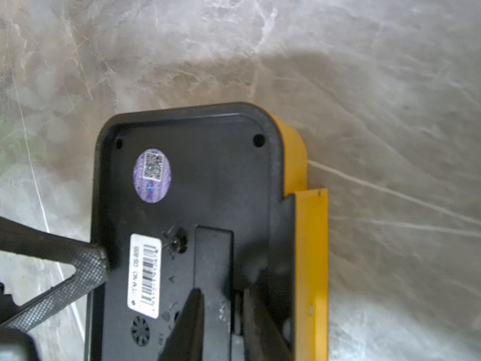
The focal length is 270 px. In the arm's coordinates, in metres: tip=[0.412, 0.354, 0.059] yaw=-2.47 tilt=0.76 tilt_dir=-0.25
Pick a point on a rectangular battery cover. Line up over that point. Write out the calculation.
Rectangular battery cover: pixel (214, 259)
Where the gripper would land: (227, 300)
Gap right in the image ≈ -0.006 m
Gap up in the image ≈ 0.012 m
Image right, in the arm's axes = (cos(yaw), sin(yaw)) = (cos(-2.47), sin(-2.47)) = (-0.783, -0.622)
Image up, in the arm's axes = (-sin(yaw), cos(yaw)) = (0.622, -0.783)
Move = gap right × image right + gap up × image up = -0.006 × (-0.783, -0.622) + 0.012 × (0.622, -0.783) = (0.012, -0.006) m
Target = tip + move = (0.412, 0.354) + (0.012, -0.006) = (0.424, 0.348) m
Length of the move = √(0.012² + (-0.006)²) = 0.013 m
Already lined up (within 0.02 m)? 0.013 < 0.02, so yes
